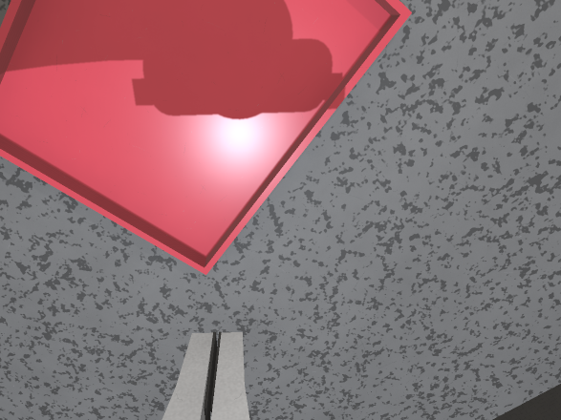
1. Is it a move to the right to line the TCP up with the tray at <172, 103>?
Nope.
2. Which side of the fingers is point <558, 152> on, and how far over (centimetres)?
Right by 24.6 centimeters.
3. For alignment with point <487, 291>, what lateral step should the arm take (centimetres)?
Right by 22.5 centimeters.
